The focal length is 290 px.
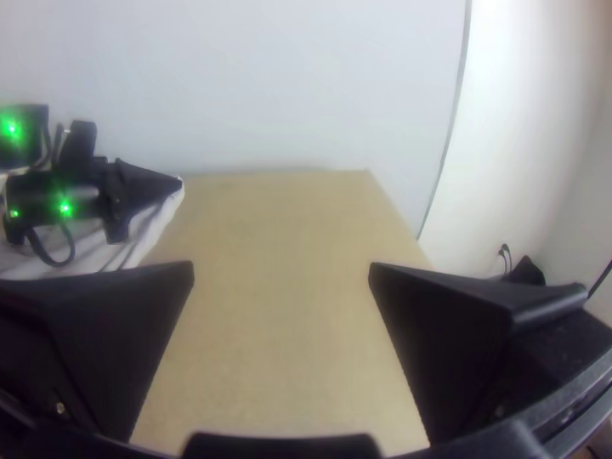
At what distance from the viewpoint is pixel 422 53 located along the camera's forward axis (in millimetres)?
578

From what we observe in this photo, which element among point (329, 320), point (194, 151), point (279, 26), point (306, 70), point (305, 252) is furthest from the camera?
point (194, 151)

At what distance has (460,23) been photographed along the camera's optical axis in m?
0.525

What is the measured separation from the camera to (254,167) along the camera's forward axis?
0.726 metres

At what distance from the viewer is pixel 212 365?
0.944 ft

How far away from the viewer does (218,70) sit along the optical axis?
548 millimetres

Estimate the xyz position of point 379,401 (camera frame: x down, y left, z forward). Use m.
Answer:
(0.184, -0.080, 0.265)

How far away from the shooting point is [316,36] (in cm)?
53.1

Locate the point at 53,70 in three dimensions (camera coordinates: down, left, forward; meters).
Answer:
(-0.373, 0.623, 0.435)

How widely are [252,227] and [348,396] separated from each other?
30.1 cm

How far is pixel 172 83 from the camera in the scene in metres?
0.546

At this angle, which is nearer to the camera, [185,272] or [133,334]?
[133,334]

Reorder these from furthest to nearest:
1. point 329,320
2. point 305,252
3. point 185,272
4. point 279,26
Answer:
point 279,26, point 305,252, point 329,320, point 185,272

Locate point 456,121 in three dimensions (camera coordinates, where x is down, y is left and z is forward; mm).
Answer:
(-295, -437, 716)

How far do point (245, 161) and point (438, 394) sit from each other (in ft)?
2.314

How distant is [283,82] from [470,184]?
0.705 m

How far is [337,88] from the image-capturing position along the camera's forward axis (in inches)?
24.37

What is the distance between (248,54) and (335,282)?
0.495m

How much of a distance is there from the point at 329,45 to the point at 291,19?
0.103 meters

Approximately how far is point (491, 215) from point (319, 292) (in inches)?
38.24

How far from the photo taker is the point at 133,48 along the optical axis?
467 millimetres

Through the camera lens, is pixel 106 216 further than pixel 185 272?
Yes
